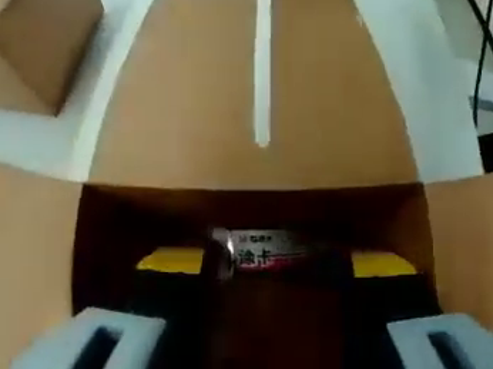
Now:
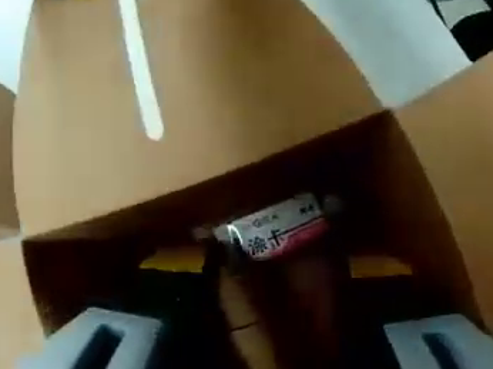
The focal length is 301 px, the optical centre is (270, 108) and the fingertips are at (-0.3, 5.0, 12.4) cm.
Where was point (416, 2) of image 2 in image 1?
[462, 100]
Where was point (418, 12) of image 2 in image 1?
[460, 109]
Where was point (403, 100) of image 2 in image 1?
[432, 179]
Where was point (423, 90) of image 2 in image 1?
[447, 178]
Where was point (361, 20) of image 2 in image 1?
[425, 97]
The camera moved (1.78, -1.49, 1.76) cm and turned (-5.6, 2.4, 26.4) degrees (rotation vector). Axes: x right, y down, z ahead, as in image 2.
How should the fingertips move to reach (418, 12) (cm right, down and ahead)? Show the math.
Same point in image 1: (460, 109)
Lens distortion: too large to triangulate
Depth ≈ 17.8 cm
Right of the camera ≈ 10.0 cm
Down from the camera ≈ -6.5 cm
Offset = (right, down, depth) - fingertips = (10.0, -6.5, 17.8) - (-0.3, 5.0, 12.4) = (10.3, -11.5, 5.4) cm
Is that point where the fingertips would close? no
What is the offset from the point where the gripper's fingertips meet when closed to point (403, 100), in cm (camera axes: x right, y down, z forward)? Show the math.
Same point in image 1: (432, 179)
Lens distortion: significant, but it mostly cancels in the depth
With the camera's turn undone = (432, 179) rotated by (5.6, -2.4, -26.4) degrees = (423, 75)
Disparity in y = 75 - 100 = -25 px
Pixels from centre = 75 - 108 = -33 px
Depth = (focal length · move down - pixels from centre · move ahead) / disparity = (301 · (-1.49) - (-33) · 1.76) / (-25) = (-448.49 - (-58.08)) / (-25) = -390.41 / (-25) = 15.6 cm
Right of the camera ≈ 7.4 cm
Down from the camera ≈ -0.5 cm
Offset = (right, down, depth) - fingertips = (7.4, -0.5, 15.6) - (-0.3, 5.0, 12.4) = (7.7, -5.5, 3.2) cm
Is that point where the fingertips would close? no
